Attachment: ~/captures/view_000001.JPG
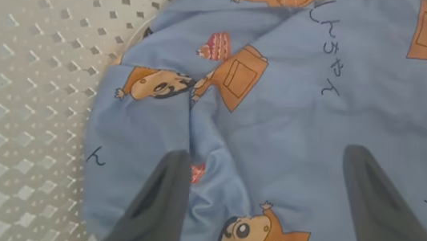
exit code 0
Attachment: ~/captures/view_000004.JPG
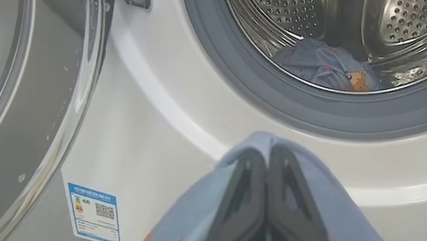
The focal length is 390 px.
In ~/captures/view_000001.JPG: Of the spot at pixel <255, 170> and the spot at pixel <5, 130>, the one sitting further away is the spot at pixel <255, 170>.
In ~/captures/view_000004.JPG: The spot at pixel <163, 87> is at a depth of 0.427m.
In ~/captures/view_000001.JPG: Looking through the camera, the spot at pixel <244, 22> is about 0.230m away.
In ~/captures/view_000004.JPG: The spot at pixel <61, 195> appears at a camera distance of 0.657m.
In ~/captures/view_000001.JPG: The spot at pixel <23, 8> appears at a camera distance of 0.181m.
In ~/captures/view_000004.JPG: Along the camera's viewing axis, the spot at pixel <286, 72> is 0.432m out.
